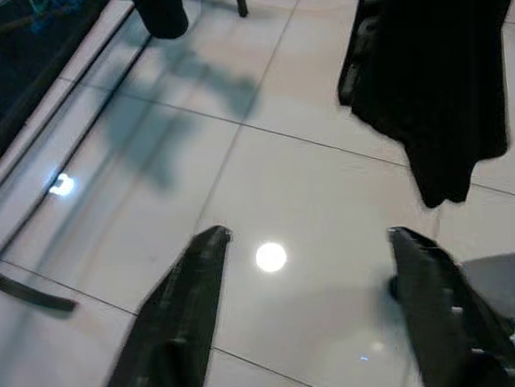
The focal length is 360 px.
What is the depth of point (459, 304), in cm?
7.6
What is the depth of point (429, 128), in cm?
20.3
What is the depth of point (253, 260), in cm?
85.8
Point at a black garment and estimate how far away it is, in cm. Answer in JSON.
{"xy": [417, 99], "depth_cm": 19.4}
